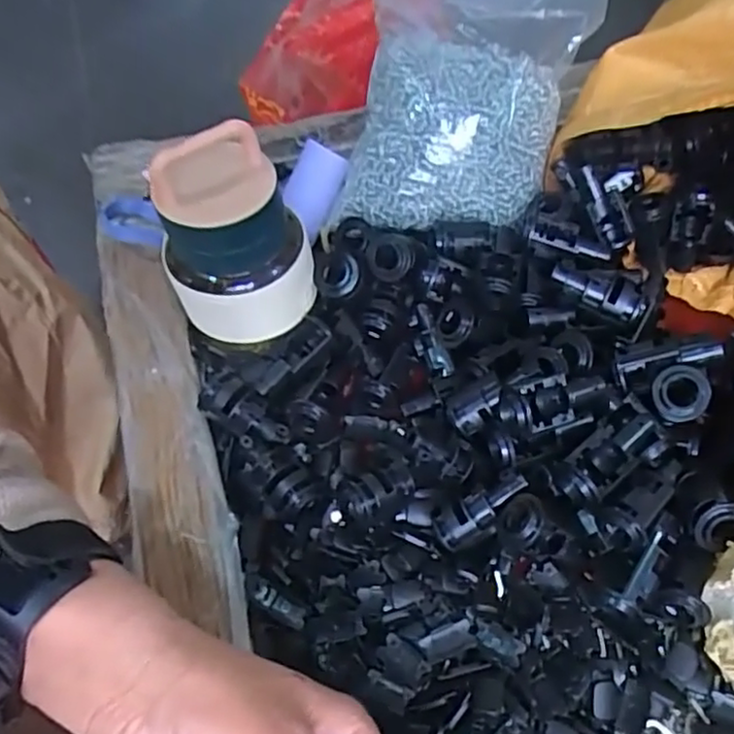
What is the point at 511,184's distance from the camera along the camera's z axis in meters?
0.40

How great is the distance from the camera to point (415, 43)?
0.41 metres

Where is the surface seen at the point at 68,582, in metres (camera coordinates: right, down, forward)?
(-0.108, 0.080, 0.254)

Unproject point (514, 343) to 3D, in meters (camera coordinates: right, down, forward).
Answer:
(0.081, -0.013, 0.346)

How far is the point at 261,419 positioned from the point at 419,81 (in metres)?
0.21

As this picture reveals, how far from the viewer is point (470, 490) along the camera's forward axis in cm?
32.0

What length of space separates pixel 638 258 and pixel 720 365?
0.298 ft

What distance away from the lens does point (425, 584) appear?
0.999 feet

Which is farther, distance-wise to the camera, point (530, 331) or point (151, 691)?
point (530, 331)

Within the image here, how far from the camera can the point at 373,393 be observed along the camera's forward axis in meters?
0.37

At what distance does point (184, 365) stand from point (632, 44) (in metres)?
0.34

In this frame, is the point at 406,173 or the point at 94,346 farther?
the point at 94,346

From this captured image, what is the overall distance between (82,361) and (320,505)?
2.181 ft

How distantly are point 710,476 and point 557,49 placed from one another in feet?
0.88

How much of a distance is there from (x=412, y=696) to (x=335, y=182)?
306 mm

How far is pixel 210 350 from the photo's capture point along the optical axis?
15.77 inches

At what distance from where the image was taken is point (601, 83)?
414 mm

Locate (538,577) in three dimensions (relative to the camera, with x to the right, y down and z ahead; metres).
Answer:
(0.087, 0.105, 0.314)

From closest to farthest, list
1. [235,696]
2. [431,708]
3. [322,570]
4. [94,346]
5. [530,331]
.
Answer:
[235,696], [431,708], [322,570], [530,331], [94,346]

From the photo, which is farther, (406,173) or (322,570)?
(406,173)

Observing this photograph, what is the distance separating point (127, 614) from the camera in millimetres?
246

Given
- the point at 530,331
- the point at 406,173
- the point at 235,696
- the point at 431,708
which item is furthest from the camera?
the point at 406,173

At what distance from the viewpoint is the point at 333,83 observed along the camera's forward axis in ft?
2.40
